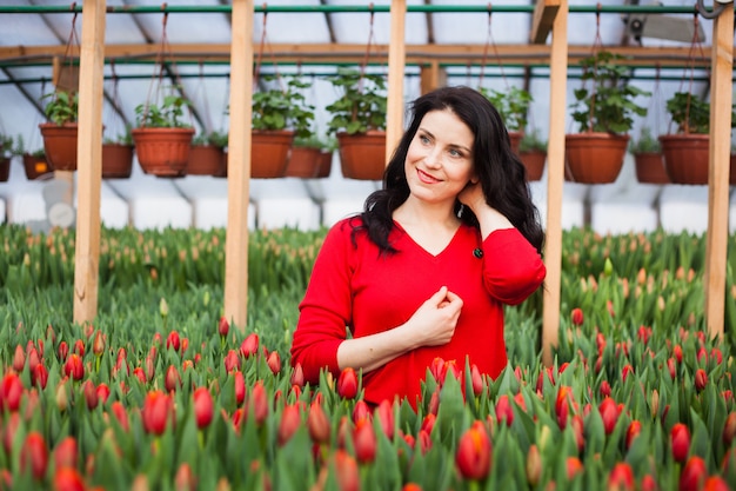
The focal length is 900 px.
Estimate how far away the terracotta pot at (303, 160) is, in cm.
546.1
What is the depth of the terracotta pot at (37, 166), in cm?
732.8
